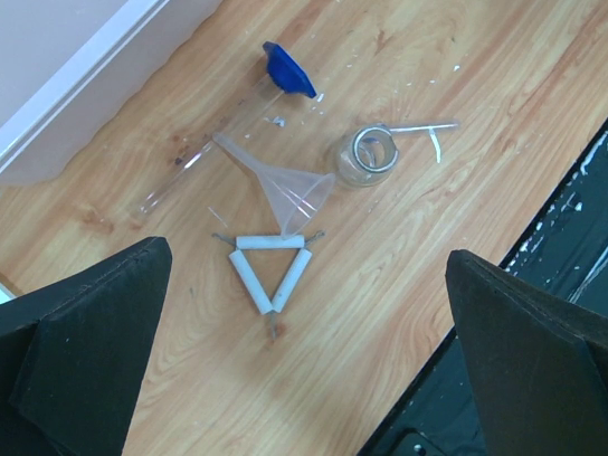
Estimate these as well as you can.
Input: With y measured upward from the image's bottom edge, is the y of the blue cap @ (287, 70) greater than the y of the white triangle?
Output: yes
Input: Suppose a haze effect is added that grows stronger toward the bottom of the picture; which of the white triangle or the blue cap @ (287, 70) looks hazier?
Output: the white triangle
